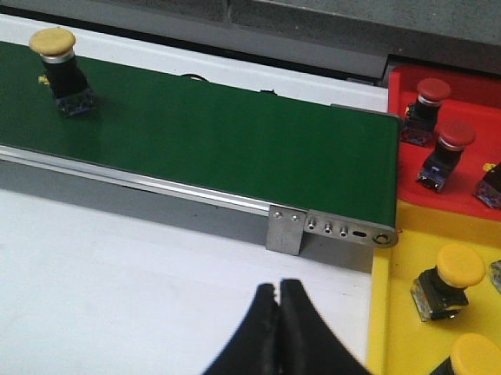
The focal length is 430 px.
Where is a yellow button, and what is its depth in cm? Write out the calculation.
Position in the image: (460, 264)
Endpoints: (437, 265), (484, 265)
Apparent span = 484 − 437 = 47 px
Actual span ≈ 3.6 cm
Distance = focal length × actual span ÷ apparent span = 430 × 3.6 ÷ 47 = 32.9 cm
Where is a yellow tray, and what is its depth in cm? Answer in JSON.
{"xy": [408, 346], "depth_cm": 36.8}
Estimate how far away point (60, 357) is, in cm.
34.5
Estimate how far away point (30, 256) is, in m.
0.402
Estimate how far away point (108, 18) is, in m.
0.638
